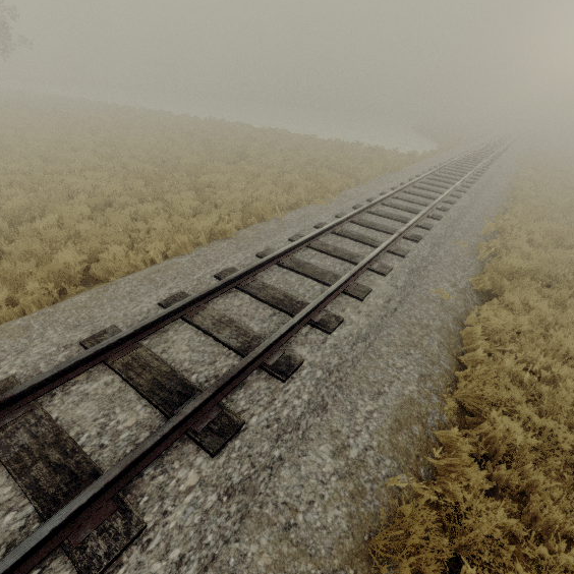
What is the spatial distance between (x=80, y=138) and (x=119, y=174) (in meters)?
6.88

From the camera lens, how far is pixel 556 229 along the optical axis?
10575 millimetres

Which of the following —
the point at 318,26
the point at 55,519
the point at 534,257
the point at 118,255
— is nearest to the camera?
the point at 55,519

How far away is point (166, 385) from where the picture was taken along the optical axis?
12.8 feet

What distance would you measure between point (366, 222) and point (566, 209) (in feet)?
36.6

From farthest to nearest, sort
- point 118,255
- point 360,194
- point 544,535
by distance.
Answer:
point 360,194
point 118,255
point 544,535

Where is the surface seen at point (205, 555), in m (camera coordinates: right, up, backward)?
(-0.67, -2.19, -2.72)

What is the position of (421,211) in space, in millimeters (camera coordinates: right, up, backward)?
(4507, 2550, -10826)

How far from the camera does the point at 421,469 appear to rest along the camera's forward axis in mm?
3770

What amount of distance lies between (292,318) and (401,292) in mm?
2735

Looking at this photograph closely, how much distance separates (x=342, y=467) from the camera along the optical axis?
3.48m

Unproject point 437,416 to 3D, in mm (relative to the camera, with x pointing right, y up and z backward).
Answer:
(2001, -1722, -4381)

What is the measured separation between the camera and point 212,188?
11.9m

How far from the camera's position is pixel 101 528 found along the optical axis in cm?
266

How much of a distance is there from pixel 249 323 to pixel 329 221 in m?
5.23

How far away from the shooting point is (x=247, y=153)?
1717 centimetres

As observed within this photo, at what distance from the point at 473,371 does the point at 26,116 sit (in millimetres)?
28569

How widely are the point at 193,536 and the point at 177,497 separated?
347 millimetres

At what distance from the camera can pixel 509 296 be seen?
274 inches

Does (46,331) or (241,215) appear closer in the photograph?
(46,331)

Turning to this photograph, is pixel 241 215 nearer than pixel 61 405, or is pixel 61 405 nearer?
pixel 61 405

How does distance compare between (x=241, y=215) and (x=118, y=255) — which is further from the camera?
(x=241, y=215)
